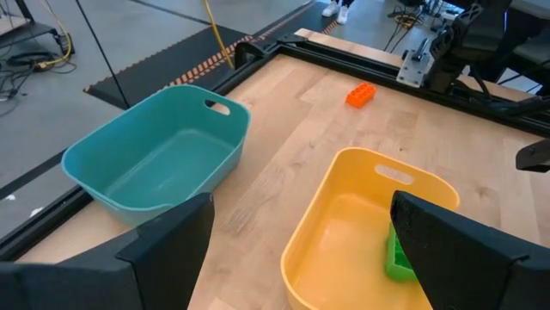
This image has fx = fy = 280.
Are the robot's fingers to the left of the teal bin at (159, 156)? Nope.
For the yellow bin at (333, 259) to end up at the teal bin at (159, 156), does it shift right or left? Left.
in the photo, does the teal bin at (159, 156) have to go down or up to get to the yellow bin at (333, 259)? Down.
